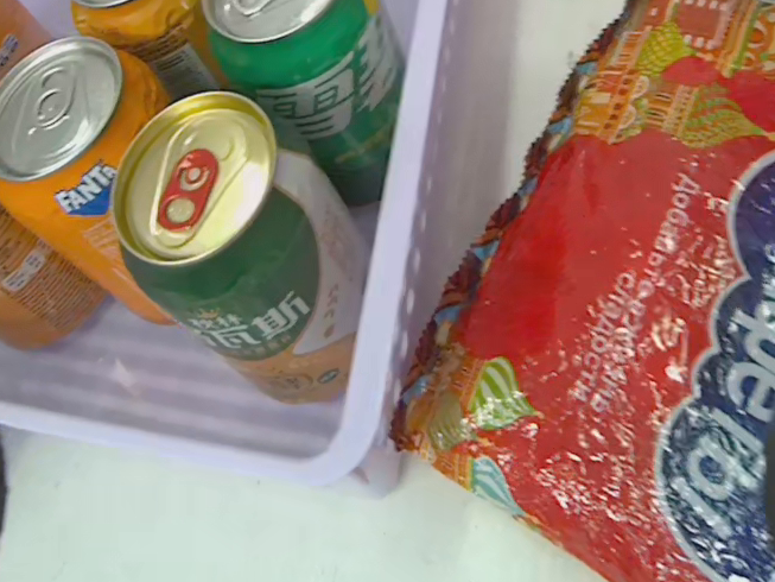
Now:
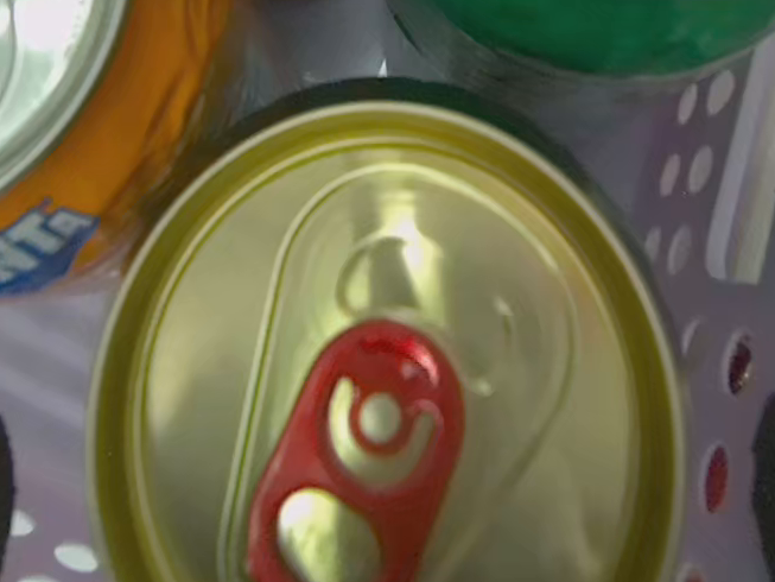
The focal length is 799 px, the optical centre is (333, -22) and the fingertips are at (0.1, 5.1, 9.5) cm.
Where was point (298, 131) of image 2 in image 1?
[169, 111]
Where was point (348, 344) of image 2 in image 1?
[184, 158]
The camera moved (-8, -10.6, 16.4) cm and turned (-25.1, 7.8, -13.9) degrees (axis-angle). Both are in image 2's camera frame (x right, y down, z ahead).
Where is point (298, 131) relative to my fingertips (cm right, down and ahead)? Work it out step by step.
In image 1: (169, 111)
Lens distortion: small
Without the rotation = (169, 111) rotated by (25.1, -7.8, 13.9) degrees = (58, -307)
Parallax in y = -307 − 131 = -438 px
Pixels from centre = -307 − (-22) = -285 px
Depth = (focal length × move down − pixels from centre × move ahead) ÷ parallax = (799 × (-10.6) − (-285) × 16.4) ÷ (-438) = (-8469.4 − (-4674)) ÷ (-438) = -3795.4 ÷ (-438) = 8.7 cm
Right of the camera = (x − centre x) × depth ÷ focal length = (298 − 333) × 8.7 ÷ 799 = -0.4 cm
Down from the camera = (y − centre y) × depth ÷ focal length = (131 − (-22)) × 8.7 ÷ 799 = 1.7 cm
From the fingertips = (right, down, depth) − fingertips = (-0.4, 1.7, 8.7) − (0.1, 5.1, 9.5) = (-0.5, -3.4, -0.8) cm
If I closed now, would that point be between the fingertips? no
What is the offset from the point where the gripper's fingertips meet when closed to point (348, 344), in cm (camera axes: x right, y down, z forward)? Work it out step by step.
In image 1: (184, 158)
Lens distortion: small
Without the rotation = (184, 158) rotated by (25.1, -7.8, 13.9) degrees = (68, -252)
Parallax in y = -252 − 344 = -596 px
Pixels from centre = -252 − (-22) = -230 px
Depth = (focal length × move down − pixels from centre × move ahead) ÷ parallax = (799 × (-10.6) − (-230) × 16.4) ÷ (-596) = (-8469.4 − (-3772)) ÷ (-596) = -4697.4 ÷ (-596) = 7.9 cm
Right of the camera ≈ 0.1 cm
Down from the camera ≈ 3.4 cm
From the fingertips = (right, down, depth) − fingertips = (0.1, 3.4, 7.9) − (0.1, 5.1, 9.5) = (0.0, -1.7, -1.6) cm
If I closed now, would that point be between the fingertips? no
